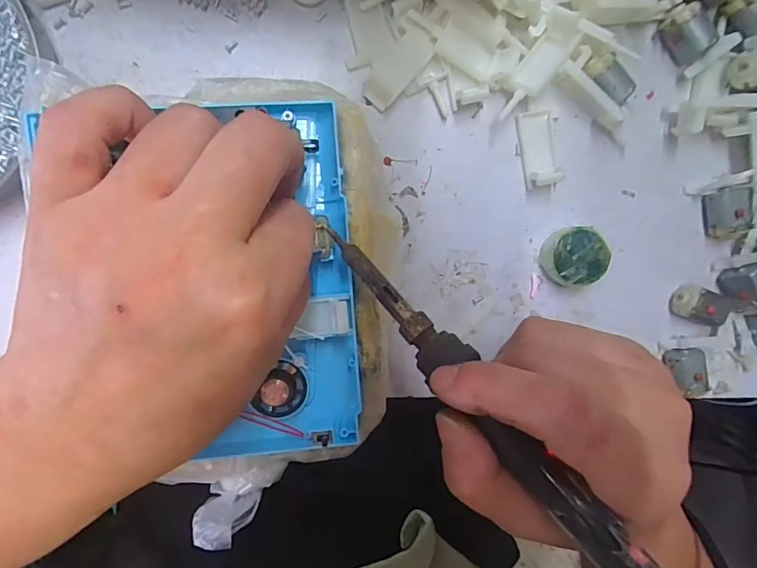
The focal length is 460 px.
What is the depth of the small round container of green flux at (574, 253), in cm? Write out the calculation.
Endpoints: (538, 256), (611, 256)
Physical size ≈ 4.1 cm
Size in pixels = 611 − 538 = 73 px
Depth = focal length × physical size / size in pixels = 460 × 4.1 / 73 = 25.8 cm
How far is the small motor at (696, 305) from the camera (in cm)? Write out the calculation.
Endpoints: (670, 295), (729, 314)
Physical size ≈ 3.5 cm
Size in pixels = √((729 − 670)² + (314 − 295)²) = 62 px
Depth = focal length × physical size / size in pixels = 460 × 3.5 / 62 = 26.0 cm
